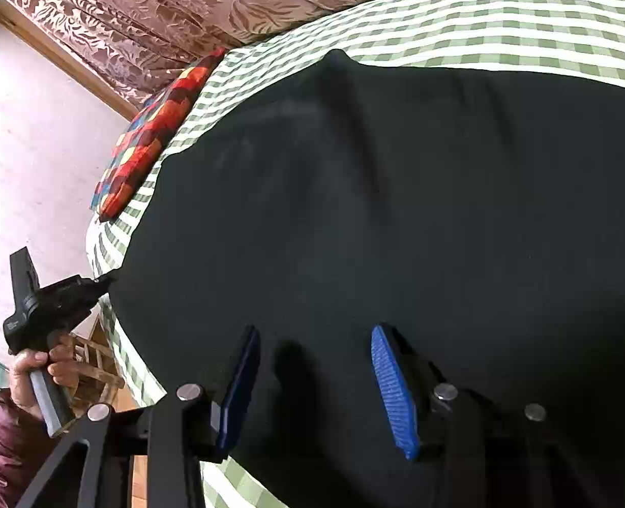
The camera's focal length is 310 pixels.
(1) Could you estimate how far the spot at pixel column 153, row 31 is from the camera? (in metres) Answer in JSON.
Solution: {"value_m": 0.531}
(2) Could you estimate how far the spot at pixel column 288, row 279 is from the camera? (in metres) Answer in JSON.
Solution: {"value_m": 0.156}
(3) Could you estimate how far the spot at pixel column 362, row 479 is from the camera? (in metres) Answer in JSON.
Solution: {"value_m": 0.093}
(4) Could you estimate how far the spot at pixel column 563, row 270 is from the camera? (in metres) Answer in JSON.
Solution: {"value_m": 0.084}
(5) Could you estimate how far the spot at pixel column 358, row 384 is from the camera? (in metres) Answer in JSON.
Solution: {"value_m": 0.112}
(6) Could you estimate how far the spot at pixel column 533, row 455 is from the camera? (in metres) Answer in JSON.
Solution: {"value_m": 0.046}
